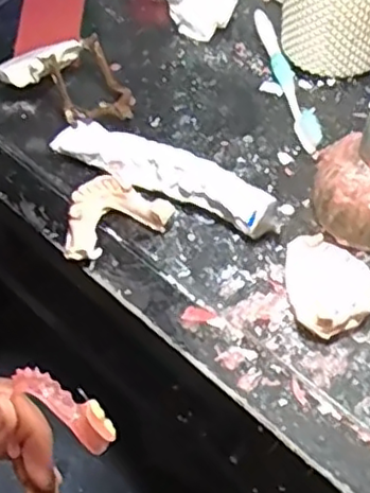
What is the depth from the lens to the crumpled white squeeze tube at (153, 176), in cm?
51.2
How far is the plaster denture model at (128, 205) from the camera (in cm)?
48.7
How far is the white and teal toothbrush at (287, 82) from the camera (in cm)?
59.2
